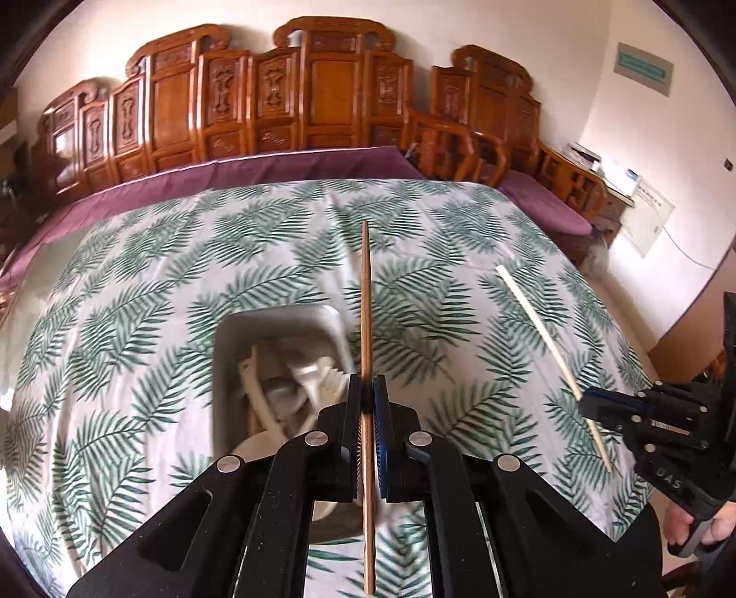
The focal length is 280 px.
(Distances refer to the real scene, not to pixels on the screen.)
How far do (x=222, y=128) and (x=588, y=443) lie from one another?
1.43 m

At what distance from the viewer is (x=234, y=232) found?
0.42m

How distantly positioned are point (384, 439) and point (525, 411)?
27.3 centimetres

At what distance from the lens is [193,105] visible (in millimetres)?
767

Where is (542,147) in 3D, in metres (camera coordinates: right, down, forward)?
(0.968, -0.918, 1.150)

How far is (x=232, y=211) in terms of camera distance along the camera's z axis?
0.47 meters

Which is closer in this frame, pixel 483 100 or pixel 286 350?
pixel 286 350

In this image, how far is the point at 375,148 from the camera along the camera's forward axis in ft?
3.52

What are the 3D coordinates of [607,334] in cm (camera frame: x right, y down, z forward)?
(43.6, 3.8, 37.7)

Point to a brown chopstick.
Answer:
[366,299]

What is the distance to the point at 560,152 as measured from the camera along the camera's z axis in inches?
47.95

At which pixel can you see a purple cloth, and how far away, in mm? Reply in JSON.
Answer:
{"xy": [276, 166], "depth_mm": 878}

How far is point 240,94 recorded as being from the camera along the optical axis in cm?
81.1

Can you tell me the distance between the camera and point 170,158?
2.858ft

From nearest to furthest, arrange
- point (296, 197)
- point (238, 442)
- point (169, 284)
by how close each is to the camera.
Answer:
1. point (238, 442)
2. point (169, 284)
3. point (296, 197)

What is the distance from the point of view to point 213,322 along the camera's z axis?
30.5 centimetres

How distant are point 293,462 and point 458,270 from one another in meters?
0.40

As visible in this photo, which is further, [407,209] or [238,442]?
[407,209]

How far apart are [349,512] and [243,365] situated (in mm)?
174
